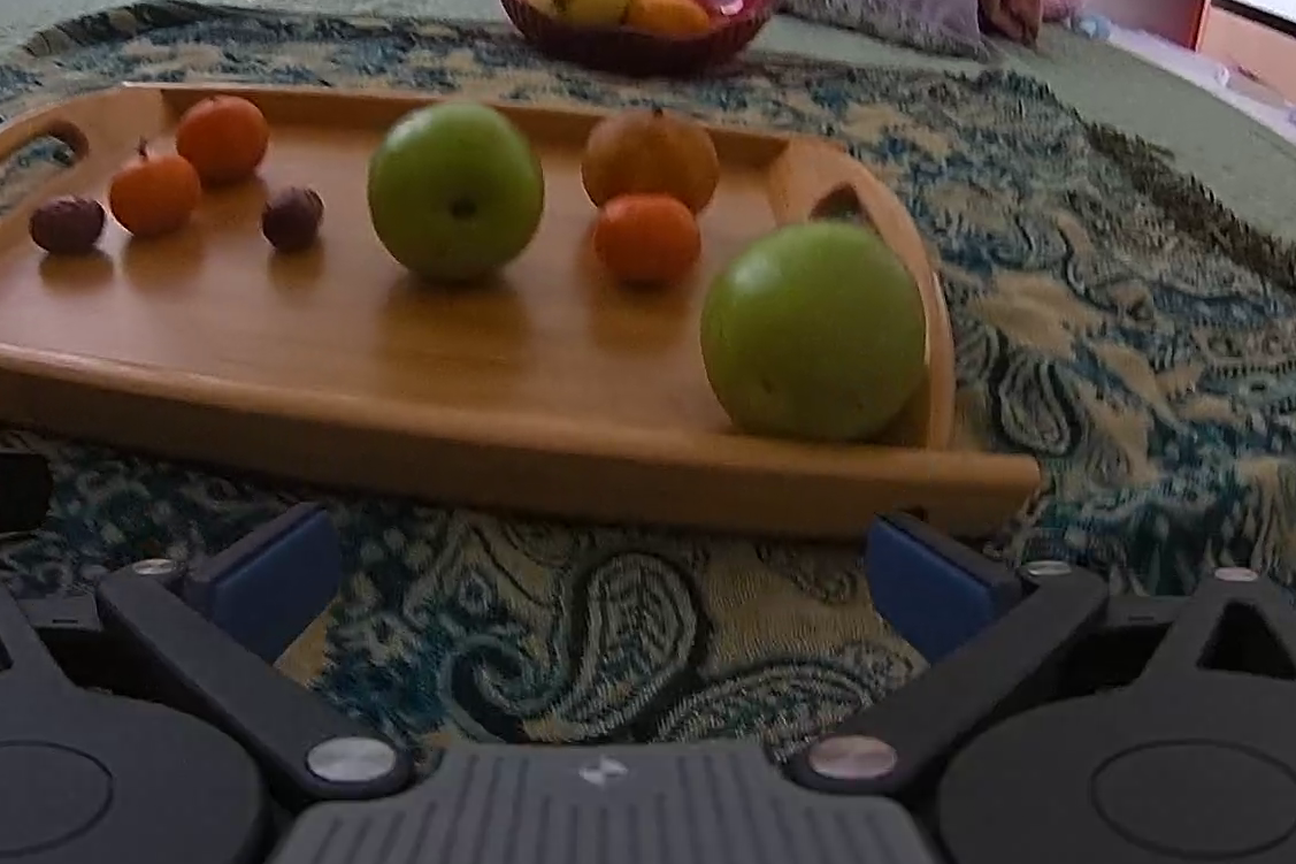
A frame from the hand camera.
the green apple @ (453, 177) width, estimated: 5.5 cm
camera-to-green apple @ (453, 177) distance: 25.1 cm
